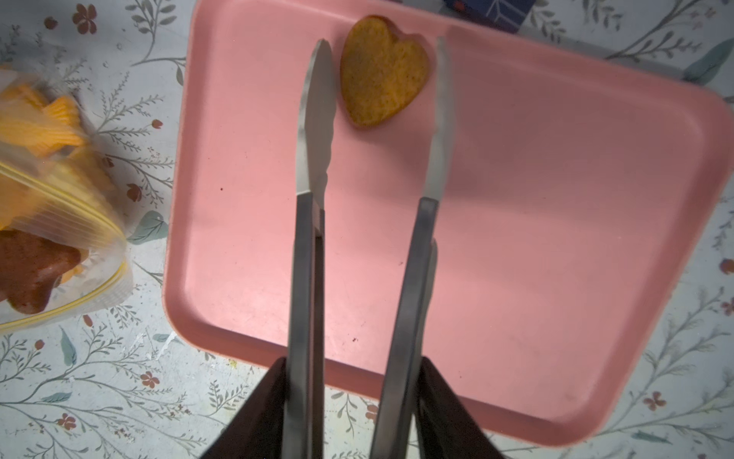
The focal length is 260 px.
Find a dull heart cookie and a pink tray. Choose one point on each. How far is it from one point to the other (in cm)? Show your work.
Dull heart cookie: at (385, 67), depth ≈ 14.2 cm
Pink tray: at (592, 166), depth ≈ 15.3 cm
Offset across the image ≈ 13.4 cm
Depth offset = 15.3 − 14.2 = 1.1 cm
Distance = √(offset across the image² + depth offset²) = √(13.4² + 1.1²) = 13.4 cm
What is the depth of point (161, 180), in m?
0.173
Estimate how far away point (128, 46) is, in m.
0.159
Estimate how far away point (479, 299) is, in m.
0.172
